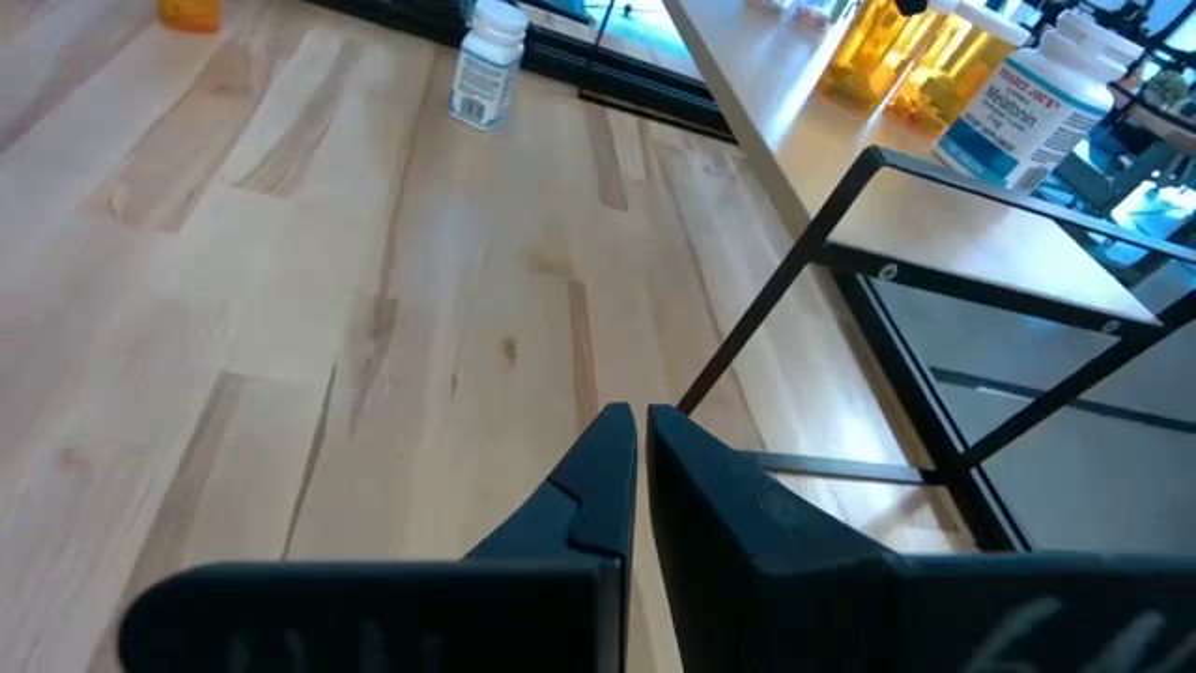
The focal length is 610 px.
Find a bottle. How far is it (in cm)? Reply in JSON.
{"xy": [492, 47], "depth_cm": 43.5}
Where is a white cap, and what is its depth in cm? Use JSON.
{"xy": [1006, 36], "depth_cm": 31.9}
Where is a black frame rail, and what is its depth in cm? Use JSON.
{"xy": [961, 457], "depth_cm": 36.5}
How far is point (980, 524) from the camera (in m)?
0.350
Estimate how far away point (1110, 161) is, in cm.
282.0
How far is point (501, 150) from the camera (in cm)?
46.5
